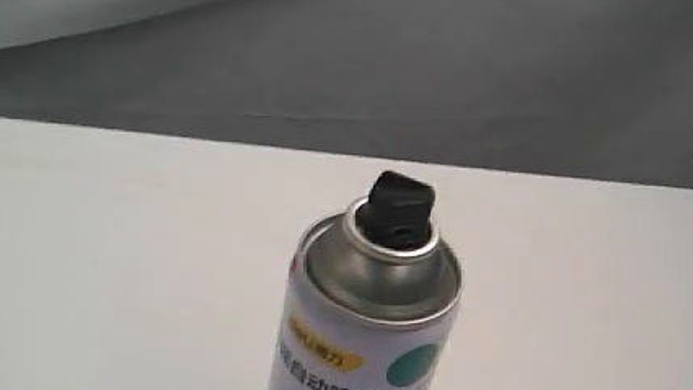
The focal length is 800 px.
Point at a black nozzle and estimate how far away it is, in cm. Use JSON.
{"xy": [393, 216], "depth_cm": 24.7}
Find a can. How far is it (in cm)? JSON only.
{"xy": [375, 276], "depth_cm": 25.1}
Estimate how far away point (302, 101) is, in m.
0.80
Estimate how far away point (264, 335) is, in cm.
40.5
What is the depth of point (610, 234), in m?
0.55
